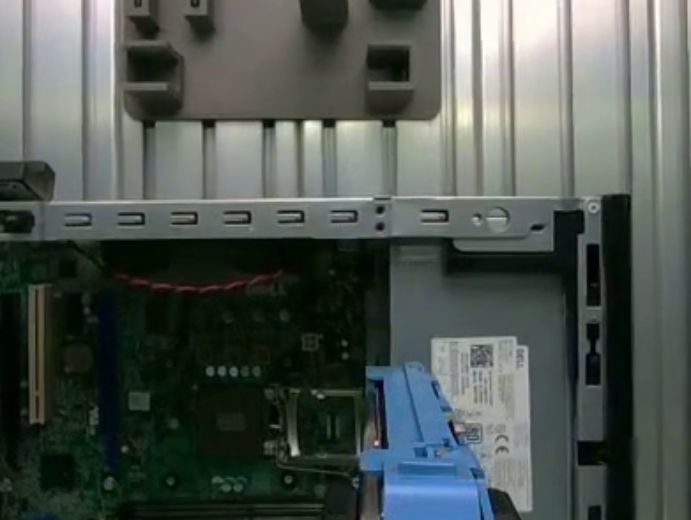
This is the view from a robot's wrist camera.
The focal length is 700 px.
The camera's distance to point x=541, y=137 is greater than its distance to point x=550, y=450 by 156 millimeters.
The distance of point x=550, y=450 from the blue bracket seen at x=421, y=504 is about 201 millimeters.
Of the blue bracket seen at x=421, y=504 and point x=515, y=99, the one with the larger depth is point x=515, y=99.
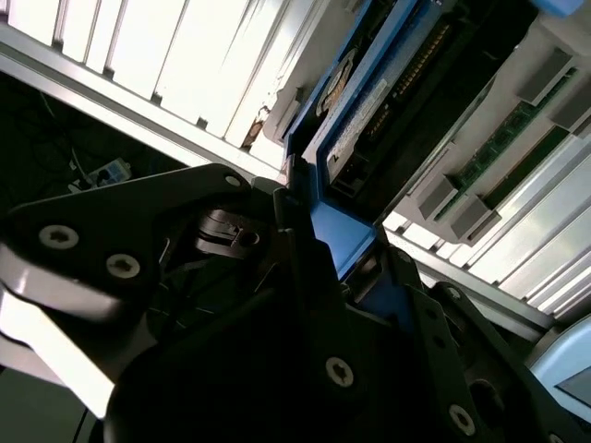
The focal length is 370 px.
The camera's distance to point x=143, y=56 is greater than its distance to point x=44, y=295 by 209 millimeters.
The distance of the disk seen at x=368, y=101 from point x=143, y=56 is about 215 millimeters.
Of point x=397, y=229 and the disk seen at x=368, y=101, the one with the larger depth is point x=397, y=229.
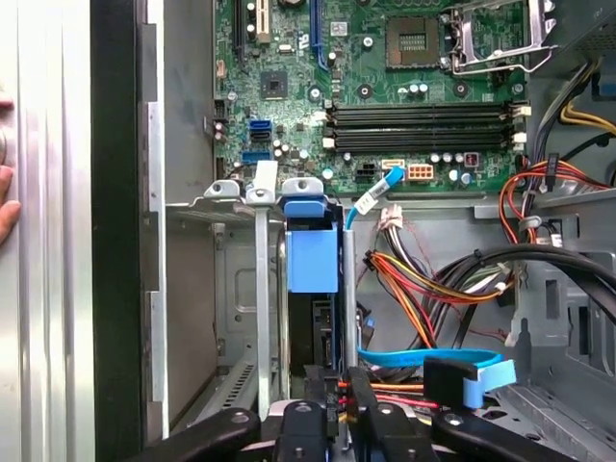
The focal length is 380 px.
The camera's distance to point x=533, y=208 is greater than its distance to point x=307, y=198 by 117 millimeters.
The distance of the disk seen at x=324, y=332 from point x=95, y=171 is about 114 millimeters.
Of point x=589, y=96 and point x=290, y=291, the one with the larger depth is point x=589, y=96.
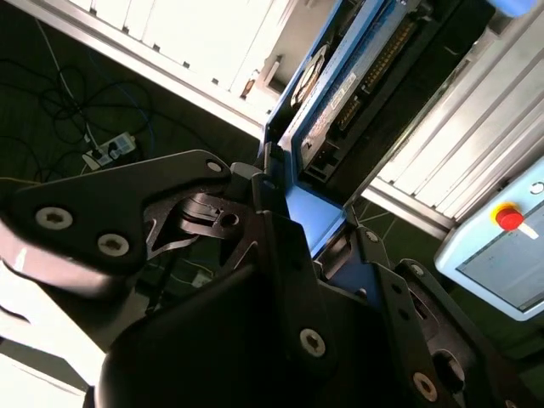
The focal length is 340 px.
The camera's distance to the red button seen at x=509, y=217 is greater than its distance to the disk seen at x=344, y=89 by 304 millimeters.
The distance of the disk seen at x=344, y=89 from the red button seen at x=509, y=217 is about 420 millimeters.
Of point x=410, y=32 and point x=315, y=354, the one with the larger depth is point x=410, y=32.
